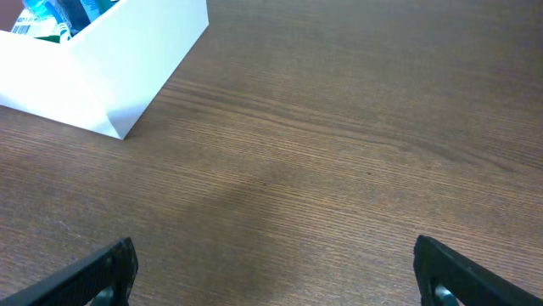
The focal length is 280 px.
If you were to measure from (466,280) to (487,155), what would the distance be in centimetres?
23.9

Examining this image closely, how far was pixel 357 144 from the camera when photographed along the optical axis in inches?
9.86

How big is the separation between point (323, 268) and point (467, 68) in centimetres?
30.2

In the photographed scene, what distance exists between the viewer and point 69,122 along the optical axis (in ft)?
0.79

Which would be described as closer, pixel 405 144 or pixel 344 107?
pixel 405 144

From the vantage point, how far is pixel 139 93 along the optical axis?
0.24 meters

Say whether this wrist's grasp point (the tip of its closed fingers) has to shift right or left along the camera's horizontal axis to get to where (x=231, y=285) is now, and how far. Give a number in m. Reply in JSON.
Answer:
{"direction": "left", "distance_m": 0.024}

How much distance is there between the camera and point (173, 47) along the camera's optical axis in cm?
27.4

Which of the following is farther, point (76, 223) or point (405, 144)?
point (405, 144)

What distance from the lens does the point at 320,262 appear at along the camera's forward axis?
0.19 metres

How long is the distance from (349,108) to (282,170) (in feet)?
0.34

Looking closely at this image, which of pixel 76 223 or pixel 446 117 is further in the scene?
pixel 446 117

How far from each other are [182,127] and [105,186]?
0.256 ft

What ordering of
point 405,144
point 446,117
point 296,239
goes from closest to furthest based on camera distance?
point 296,239
point 405,144
point 446,117

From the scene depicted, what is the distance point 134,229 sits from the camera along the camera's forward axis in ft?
0.64

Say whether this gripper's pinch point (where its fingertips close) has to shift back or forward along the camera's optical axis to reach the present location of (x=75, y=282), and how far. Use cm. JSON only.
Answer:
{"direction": "back", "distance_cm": 2.8}

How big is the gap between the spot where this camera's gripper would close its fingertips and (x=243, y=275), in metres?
0.10

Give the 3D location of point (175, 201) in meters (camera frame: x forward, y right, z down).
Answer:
(0.209, -0.071, 0.037)

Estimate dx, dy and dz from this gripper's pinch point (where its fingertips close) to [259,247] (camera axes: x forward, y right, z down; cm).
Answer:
(9.8, -0.7, 3.2)

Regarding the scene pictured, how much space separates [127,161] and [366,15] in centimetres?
35.7

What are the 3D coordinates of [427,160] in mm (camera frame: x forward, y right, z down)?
(245, 141, 7)

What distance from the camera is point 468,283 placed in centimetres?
6.9

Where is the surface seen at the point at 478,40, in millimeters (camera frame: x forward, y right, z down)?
(363, 280, -148)

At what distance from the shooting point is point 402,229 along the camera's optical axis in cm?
20.7

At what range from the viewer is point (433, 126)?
269mm

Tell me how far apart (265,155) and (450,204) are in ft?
0.51

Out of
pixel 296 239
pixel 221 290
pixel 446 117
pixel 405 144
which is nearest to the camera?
pixel 221 290
